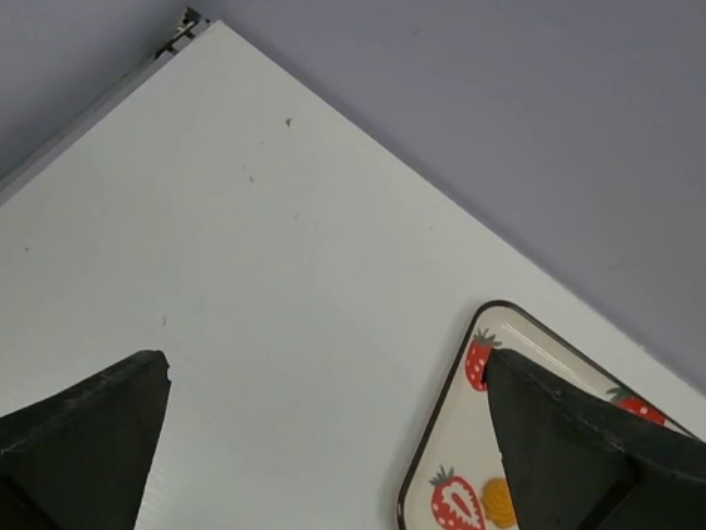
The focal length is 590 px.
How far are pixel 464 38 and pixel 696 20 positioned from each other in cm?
17.0

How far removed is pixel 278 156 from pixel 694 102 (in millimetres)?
350

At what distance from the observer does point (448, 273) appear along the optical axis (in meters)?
0.584

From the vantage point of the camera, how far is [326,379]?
19.14 inches

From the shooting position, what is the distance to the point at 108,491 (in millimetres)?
109

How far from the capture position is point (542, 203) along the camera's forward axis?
587mm

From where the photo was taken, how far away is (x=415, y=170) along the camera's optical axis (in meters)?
0.631

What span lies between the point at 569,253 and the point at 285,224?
30.1 centimetres

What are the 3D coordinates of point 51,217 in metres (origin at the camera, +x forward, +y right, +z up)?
(0.452, -0.234, 0.037)

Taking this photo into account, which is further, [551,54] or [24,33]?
[551,54]

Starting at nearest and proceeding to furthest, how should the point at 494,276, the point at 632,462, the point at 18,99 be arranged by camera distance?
1. the point at 632,462
2. the point at 18,99
3. the point at 494,276

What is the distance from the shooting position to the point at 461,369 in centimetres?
54.1

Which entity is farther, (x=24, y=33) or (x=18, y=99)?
(x=18, y=99)

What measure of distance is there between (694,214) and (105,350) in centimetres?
50.5

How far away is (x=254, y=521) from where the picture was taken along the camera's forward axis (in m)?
0.417

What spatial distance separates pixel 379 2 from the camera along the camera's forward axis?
513 millimetres

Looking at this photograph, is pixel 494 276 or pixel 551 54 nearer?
pixel 551 54

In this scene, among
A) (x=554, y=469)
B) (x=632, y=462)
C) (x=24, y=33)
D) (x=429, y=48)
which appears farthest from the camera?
(x=429, y=48)

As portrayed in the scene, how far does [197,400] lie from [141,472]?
1.061ft

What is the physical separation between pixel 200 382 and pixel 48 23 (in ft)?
0.938

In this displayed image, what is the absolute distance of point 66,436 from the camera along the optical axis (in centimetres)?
9.4

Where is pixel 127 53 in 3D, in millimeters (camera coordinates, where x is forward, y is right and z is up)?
(553, -211, 198)

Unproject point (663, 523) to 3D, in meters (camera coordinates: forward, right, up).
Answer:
(0.066, 0.036, -0.030)
